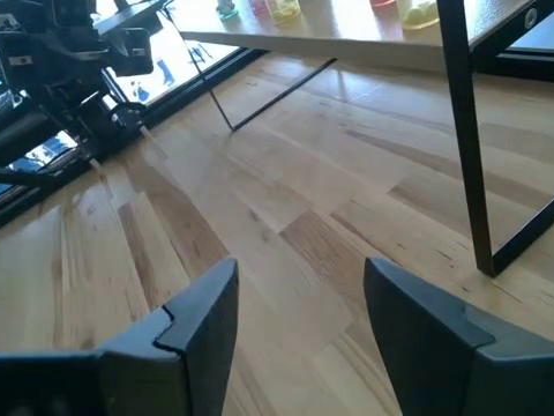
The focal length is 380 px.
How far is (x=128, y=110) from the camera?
68.7cm

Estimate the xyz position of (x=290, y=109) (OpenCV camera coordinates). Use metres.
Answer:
(0.018, -0.136, 0.514)

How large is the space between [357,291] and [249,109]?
38.6 cm

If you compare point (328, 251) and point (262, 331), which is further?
point (328, 251)

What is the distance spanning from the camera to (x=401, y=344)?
0.273ft

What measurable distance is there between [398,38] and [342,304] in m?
0.170

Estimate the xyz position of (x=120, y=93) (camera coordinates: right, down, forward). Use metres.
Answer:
(-0.288, -0.211, 0.679)

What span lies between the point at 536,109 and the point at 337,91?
0.234 meters

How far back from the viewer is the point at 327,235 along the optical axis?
1.032 ft

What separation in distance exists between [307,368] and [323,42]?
0.200m

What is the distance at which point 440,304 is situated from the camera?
7.5cm

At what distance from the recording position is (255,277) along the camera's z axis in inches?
12.20

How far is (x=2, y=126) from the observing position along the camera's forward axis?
3.169 feet

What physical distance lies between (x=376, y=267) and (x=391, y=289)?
0.038 feet

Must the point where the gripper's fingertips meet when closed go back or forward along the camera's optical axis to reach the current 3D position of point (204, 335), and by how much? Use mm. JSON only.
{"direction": "back", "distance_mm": 43}

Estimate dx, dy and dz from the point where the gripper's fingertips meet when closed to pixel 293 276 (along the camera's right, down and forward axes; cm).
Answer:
(0.4, 3.6, 18.7)

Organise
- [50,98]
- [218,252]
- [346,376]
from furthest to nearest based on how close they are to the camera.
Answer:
[50,98] → [218,252] → [346,376]

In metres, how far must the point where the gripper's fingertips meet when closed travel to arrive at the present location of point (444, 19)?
0.114

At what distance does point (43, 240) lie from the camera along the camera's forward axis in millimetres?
527

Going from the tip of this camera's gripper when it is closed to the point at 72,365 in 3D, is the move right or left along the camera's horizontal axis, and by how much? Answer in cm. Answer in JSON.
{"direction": "left", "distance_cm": 2.8}

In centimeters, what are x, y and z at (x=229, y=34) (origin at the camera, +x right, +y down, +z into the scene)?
(-4.3, -15.5, 33.0)

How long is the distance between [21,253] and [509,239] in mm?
595

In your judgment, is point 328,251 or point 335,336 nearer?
point 335,336

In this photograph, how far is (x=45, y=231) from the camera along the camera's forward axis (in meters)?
0.550

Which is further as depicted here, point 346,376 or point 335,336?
point 335,336

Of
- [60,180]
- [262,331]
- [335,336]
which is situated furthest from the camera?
[60,180]

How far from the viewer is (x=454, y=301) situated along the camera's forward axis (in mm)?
77
